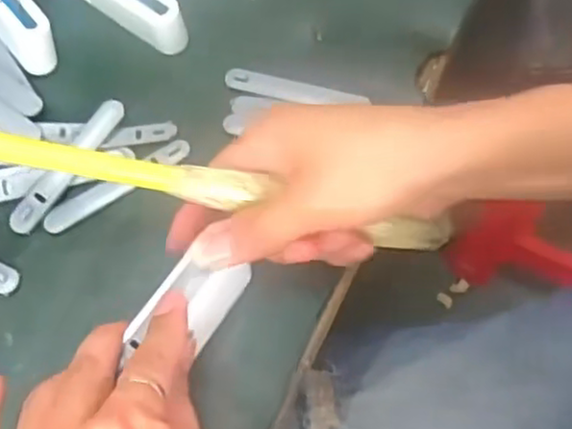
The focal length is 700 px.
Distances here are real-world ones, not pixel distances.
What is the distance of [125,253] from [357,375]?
0.177 m

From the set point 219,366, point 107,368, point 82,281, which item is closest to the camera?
point 107,368

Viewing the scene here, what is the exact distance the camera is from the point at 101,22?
477 mm

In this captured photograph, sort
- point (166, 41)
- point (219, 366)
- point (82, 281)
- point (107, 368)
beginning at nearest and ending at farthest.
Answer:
point (107, 368), point (219, 366), point (82, 281), point (166, 41)

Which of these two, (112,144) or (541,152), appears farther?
(112,144)

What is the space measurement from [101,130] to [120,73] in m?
0.067

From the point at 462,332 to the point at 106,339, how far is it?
0.845 feet

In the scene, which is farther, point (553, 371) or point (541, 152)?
point (553, 371)

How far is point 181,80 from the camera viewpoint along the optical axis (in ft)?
1.511

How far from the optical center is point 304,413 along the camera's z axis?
18.38 inches

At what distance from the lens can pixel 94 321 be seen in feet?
1.318

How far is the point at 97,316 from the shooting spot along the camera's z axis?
403mm

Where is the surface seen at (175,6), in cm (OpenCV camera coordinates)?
(-7.0, -13.2, 42.8)

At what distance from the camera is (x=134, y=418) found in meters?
0.254

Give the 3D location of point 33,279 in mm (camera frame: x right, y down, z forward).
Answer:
(-143, 36, 396)

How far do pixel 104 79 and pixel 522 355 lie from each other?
0.333 metres

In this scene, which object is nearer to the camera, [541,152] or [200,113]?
[541,152]

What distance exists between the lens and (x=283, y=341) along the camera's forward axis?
370 mm

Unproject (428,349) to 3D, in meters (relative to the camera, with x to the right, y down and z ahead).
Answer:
(0.094, 0.088, 0.476)

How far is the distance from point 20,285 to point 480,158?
257 millimetres

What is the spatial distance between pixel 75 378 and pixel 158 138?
6.90 inches

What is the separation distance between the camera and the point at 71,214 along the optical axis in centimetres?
40.5

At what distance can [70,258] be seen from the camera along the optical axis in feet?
1.327
